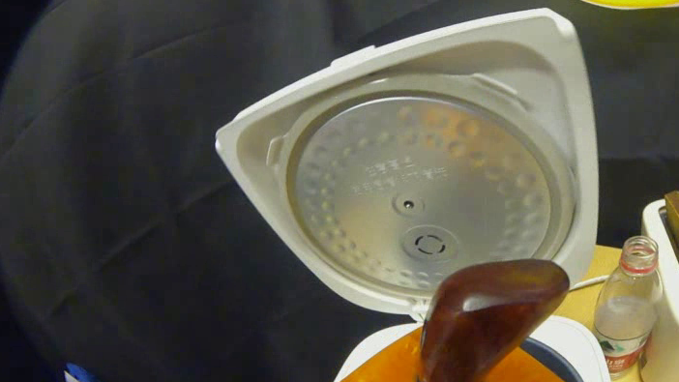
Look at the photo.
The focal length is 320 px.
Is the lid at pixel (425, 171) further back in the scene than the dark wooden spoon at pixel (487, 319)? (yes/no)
Yes.
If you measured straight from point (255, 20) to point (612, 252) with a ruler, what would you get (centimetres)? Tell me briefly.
Roughly 117.1 centimetres.
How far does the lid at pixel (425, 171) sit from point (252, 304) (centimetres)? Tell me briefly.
About 89.6 centimetres.
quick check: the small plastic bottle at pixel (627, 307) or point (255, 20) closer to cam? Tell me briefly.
The small plastic bottle at pixel (627, 307), it seems.
